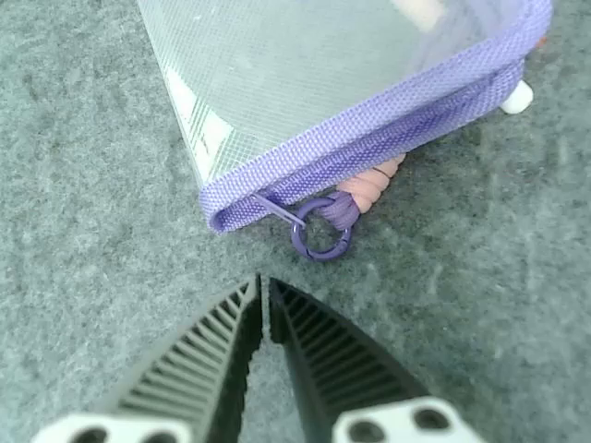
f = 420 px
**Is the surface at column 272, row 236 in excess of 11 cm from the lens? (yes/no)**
yes

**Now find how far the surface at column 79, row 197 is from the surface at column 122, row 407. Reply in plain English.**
Roughly 11.7 cm in a straight line.

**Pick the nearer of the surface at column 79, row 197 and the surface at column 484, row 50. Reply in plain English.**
The surface at column 484, row 50, it seems.

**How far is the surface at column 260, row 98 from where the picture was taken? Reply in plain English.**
Estimated at 15.9 cm.

